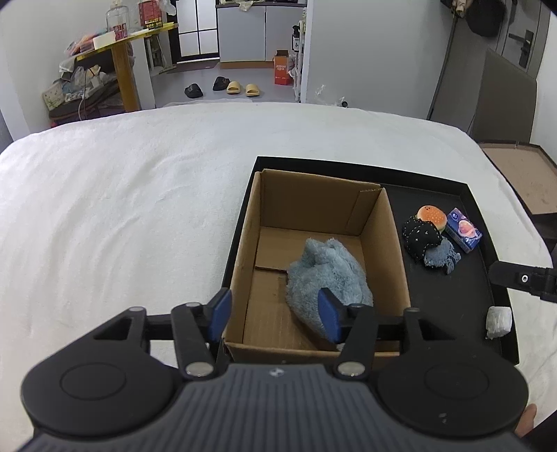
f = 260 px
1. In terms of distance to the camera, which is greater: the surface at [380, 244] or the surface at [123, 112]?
surface at [123, 112]
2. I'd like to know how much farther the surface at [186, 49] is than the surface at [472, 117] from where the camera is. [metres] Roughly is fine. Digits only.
1.37
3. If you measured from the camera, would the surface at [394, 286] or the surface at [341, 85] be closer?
surface at [394, 286]
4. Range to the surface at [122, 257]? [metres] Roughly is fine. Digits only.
0.32
